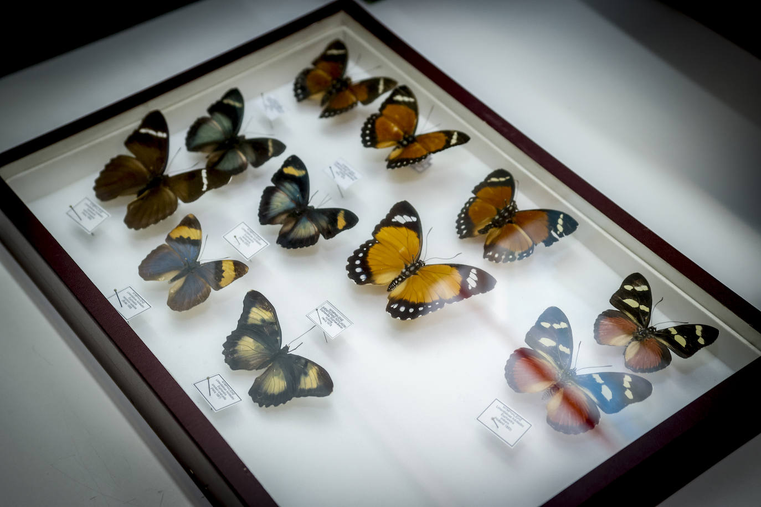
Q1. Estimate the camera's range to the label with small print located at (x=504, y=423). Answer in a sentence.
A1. The depth of the label with small print located at (x=504, y=423) is 43.6 cm.

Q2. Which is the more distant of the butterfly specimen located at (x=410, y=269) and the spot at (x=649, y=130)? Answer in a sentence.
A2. Of the butterfly specimen located at (x=410, y=269) and the spot at (x=649, y=130), the one with the larger depth is the spot at (x=649, y=130).

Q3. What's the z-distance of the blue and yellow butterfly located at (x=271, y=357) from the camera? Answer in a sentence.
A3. The photo places the blue and yellow butterfly located at (x=271, y=357) at a depth of 44.4 cm.

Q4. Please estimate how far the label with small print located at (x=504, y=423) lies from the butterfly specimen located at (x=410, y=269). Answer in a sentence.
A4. The estimated distance from the butterfly specimen located at (x=410, y=269) to the label with small print located at (x=504, y=423) is 8.6 cm.

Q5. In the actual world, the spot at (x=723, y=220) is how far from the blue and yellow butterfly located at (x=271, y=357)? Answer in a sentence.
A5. Going straight from the spot at (x=723, y=220) to the blue and yellow butterfly located at (x=271, y=357) covers 25.1 cm.

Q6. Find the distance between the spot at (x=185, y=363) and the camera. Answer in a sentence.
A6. Measured from the camera, the spot at (x=185, y=363) is 45.1 cm away.

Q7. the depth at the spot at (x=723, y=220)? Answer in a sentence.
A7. The estimated depth of the spot at (x=723, y=220) from the camera is 51.2 cm.

